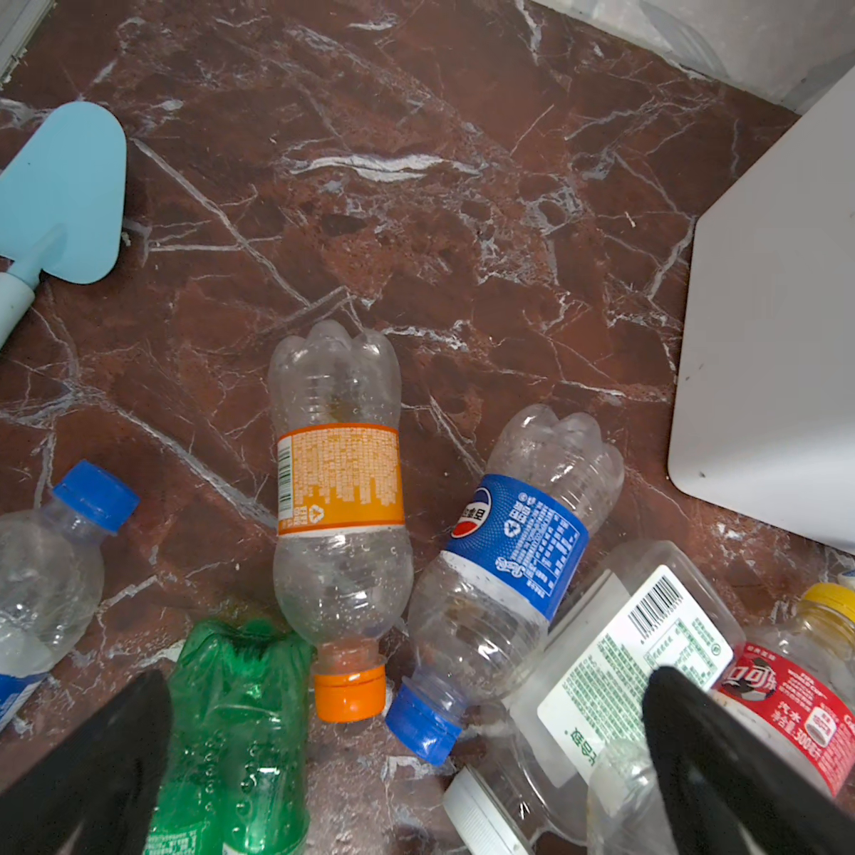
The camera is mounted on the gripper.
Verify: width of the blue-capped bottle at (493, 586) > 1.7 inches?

Yes.

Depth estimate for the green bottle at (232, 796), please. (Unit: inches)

Roughly 7.0 inches.

